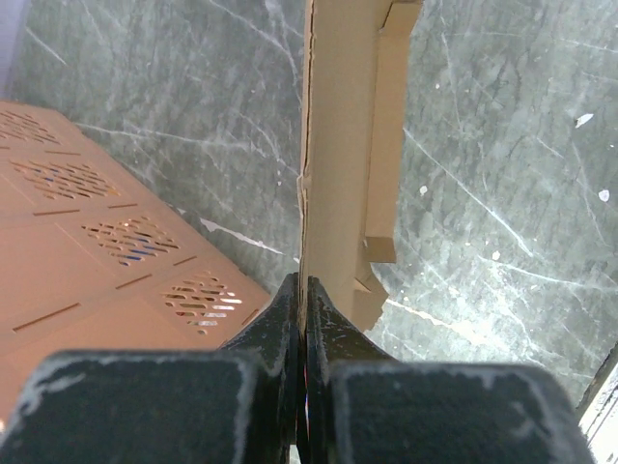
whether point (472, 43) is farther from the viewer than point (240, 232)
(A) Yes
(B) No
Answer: B
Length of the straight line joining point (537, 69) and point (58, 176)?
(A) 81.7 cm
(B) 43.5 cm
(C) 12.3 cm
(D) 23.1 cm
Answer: B
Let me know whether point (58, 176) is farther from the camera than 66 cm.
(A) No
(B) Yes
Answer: A
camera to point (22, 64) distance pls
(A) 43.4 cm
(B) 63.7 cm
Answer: A
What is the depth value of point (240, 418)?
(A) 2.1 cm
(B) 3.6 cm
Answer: B
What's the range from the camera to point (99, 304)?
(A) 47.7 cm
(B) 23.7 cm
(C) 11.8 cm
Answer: B
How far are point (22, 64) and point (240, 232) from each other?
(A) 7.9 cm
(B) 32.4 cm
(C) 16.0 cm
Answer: B
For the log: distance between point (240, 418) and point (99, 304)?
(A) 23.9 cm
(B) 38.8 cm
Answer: A
